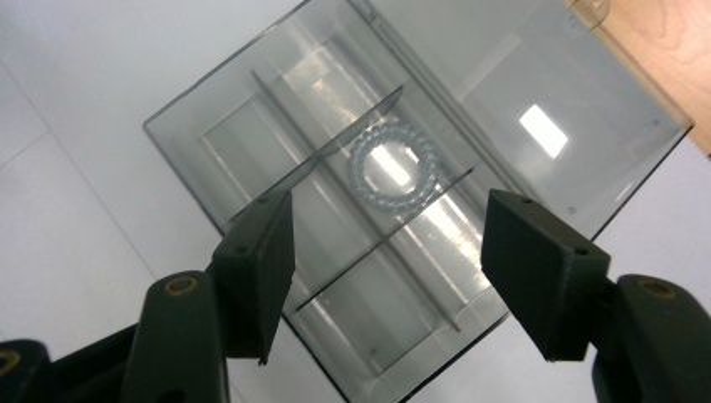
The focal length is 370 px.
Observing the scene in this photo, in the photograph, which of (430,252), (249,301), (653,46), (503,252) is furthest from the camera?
(653,46)

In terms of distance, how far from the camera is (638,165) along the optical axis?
21.5 centimetres

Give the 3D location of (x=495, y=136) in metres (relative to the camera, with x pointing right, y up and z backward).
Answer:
(0.085, 0.039, -0.219)

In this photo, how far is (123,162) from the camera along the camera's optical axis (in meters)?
0.224

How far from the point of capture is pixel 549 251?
73 millimetres

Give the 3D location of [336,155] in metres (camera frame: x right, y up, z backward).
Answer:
(-0.011, 0.027, -0.218)

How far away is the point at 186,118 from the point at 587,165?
237 mm

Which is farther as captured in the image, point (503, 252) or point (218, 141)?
point (218, 141)

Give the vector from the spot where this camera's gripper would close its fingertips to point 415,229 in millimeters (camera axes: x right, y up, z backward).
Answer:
(27, -10, -102)

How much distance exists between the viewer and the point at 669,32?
23.5 cm

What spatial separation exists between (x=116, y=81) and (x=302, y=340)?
0.649 feet

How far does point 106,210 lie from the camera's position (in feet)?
0.728

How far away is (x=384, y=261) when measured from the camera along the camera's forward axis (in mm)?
214

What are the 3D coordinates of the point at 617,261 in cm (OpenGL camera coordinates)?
(15.6, -3.6, -21.5)

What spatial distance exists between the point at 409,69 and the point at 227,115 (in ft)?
0.379

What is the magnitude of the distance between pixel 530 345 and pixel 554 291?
166 millimetres

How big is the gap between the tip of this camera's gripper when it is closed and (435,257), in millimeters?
111

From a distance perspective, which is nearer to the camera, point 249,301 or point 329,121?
point 249,301

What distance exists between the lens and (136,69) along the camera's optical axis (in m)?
0.229

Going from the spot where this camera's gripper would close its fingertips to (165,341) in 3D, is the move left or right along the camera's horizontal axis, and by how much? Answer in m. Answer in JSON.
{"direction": "left", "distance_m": 0.037}

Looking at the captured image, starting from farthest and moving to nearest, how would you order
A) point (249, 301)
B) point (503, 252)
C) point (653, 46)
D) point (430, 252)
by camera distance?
1. point (653, 46)
2. point (430, 252)
3. point (503, 252)
4. point (249, 301)

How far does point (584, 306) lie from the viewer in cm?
7.0

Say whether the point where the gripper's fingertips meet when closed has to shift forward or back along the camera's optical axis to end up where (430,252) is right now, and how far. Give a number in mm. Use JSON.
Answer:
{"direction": "forward", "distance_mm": 101}

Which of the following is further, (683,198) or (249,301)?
(683,198)

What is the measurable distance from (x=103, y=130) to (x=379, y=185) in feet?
0.577

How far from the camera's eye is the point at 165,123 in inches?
7.91

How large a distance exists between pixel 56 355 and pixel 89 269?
5.3cm
